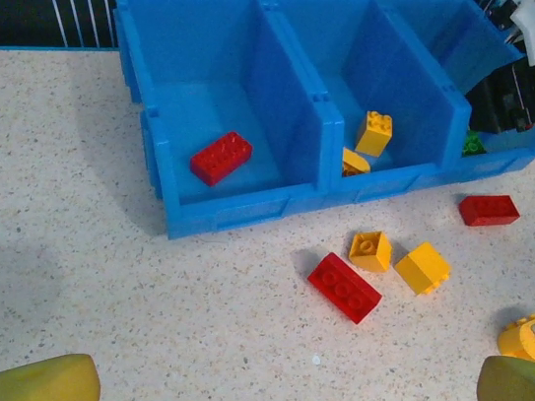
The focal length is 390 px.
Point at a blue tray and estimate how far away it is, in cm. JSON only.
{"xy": [288, 74], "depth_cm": 37.0}
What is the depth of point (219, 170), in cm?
39.3
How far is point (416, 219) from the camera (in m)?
0.450
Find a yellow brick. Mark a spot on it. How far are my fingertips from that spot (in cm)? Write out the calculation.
Where the fingertips would meet: pixel (285, 376), depth ≈ 9.3 cm
Yellow brick: pixel (424, 268), depth ≈ 37.9 cm
Ahead = object depth − fingertip depth = 37.9 − 9.3 = 28.6 cm
Right of the fingertips ≈ 14.1 cm
Down from the fingertips ≈ -0.2 cm
Straight-line distance = √(ahead² + right² + down²) = √(28.6² + 14.1² + (-0.2)²) = 31.9 cm
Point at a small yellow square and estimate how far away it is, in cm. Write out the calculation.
Position in the image: (371, 248)
Edges: (351, 247), (391, 253)
Apparent size = √((391 − 351)² + (253 − 247)²) = 40 px
Actual size ≈ 4.1 cm
Depth = focal length × actual size ÷ apparent size = 390 × 4.1 ÷ 40 = 40.0 cm
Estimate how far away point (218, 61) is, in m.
0.454
